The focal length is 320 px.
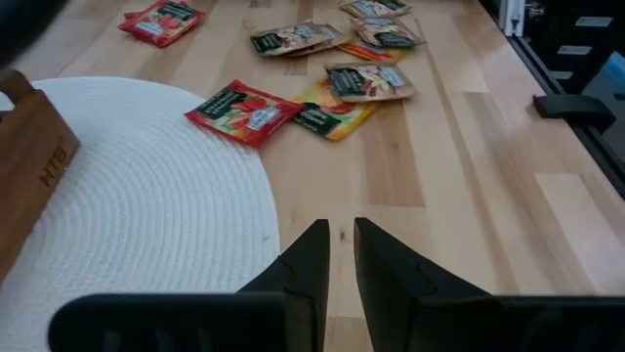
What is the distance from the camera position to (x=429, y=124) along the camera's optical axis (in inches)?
10.79

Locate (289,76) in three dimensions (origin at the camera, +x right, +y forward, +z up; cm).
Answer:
(-2.5, 31.5, 10.1)

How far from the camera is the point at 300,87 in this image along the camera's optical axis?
0.304m

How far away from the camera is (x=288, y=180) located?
9.12 inches

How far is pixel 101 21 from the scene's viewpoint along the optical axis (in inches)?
15.19

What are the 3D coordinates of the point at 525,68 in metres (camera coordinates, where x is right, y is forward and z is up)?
(0.226, 0.336, 0.118)

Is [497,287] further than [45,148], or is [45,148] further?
[45,148]

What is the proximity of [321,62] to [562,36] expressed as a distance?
0.407 meters

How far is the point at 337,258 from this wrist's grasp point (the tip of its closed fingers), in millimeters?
90

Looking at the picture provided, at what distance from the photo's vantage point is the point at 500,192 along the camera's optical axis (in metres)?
0.230

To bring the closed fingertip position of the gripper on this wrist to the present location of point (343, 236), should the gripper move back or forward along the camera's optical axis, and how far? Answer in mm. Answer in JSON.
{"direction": "forward", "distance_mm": 95}

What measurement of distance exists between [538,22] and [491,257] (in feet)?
1.469

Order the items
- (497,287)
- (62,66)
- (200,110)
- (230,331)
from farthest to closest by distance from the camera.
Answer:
(62,66), (200,110), (497,287), (230,331)

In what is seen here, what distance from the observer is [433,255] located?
0.198 metres

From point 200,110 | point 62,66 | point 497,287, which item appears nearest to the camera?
point 497,287

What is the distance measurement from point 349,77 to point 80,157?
0.762 feet

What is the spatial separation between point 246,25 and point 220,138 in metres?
0.200

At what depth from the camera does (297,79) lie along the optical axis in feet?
1.025

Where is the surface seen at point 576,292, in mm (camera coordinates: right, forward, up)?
(154, 184, -67)

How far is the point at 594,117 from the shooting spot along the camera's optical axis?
0.906 feet

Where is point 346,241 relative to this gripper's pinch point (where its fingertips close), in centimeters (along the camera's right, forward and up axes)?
(1.0, 9.3, -2.1)

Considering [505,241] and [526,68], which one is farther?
[526,68]

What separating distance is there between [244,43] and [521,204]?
1.027 feet

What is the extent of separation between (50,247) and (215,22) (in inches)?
12.06

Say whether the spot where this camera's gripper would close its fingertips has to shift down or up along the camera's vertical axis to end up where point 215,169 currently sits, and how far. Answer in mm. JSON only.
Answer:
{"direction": "up", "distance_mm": 26}

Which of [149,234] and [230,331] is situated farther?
[149,234]

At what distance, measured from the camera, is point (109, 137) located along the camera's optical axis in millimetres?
253
